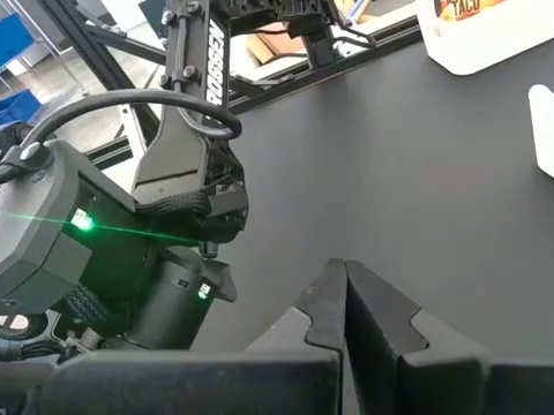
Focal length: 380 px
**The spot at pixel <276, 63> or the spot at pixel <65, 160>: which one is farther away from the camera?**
the spot at pixel <276, 63>

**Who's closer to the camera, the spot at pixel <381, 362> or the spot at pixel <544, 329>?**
the spot at pixel <381, 362>

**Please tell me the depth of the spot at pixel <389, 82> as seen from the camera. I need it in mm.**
587 millimetres

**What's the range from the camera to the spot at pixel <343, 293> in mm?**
79 millimetres

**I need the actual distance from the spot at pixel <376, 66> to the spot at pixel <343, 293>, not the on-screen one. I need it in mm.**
641 millimetres

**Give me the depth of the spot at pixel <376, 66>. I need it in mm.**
640 millimetres

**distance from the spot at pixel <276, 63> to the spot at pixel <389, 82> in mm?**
321 millimetres

